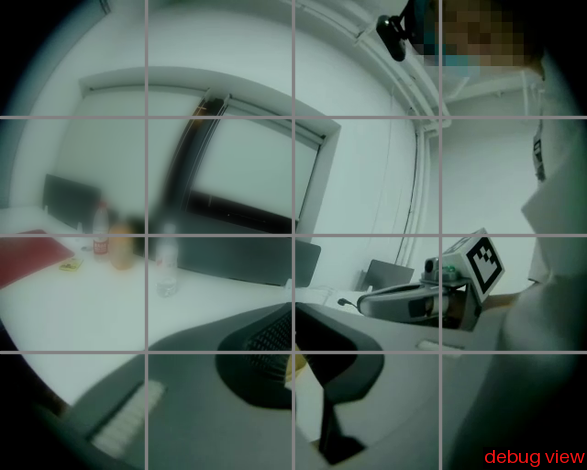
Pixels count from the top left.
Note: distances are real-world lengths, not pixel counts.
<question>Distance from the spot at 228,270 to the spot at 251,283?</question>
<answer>about 0.124 meters</answer>
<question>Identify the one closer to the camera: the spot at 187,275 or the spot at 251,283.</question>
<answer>the spot at 187,275</answer>
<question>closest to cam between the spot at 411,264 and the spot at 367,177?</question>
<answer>the spot at 367,177</answer>
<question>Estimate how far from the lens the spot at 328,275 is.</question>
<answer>about 0.858 meters</answer>
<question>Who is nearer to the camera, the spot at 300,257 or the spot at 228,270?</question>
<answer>the spot at 228,270</answer>
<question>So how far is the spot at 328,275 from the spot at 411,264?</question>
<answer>about 1.053 meters</answer>
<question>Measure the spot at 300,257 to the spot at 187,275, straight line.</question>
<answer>about 0.511 meters</answer>
